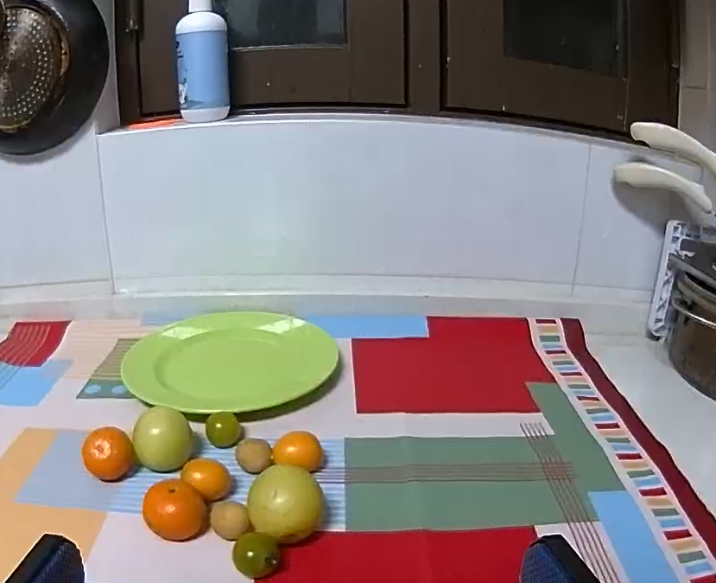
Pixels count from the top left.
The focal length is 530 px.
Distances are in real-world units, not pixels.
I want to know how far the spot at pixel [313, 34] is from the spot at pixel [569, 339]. 19.1 in
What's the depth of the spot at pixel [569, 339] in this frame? 24.0 in
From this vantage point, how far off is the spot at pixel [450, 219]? 24.6 in
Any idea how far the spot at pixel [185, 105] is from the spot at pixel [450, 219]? 13.2 in
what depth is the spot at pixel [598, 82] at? 24.9 in
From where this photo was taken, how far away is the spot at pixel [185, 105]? 22.5 in
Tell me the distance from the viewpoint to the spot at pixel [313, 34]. 24.2 in
